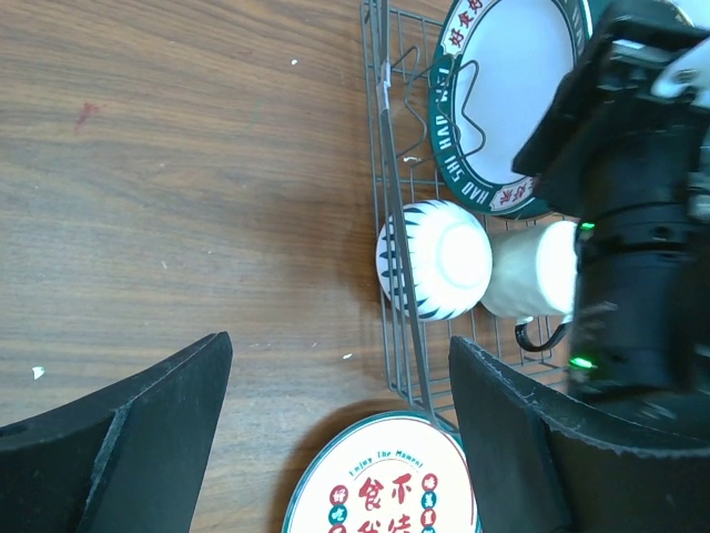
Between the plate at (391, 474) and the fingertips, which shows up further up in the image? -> the fingertips
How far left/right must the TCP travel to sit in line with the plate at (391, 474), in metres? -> 0.035 m to the right
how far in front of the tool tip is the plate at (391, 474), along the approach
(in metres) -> 0.044 m
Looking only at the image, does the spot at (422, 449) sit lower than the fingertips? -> yes
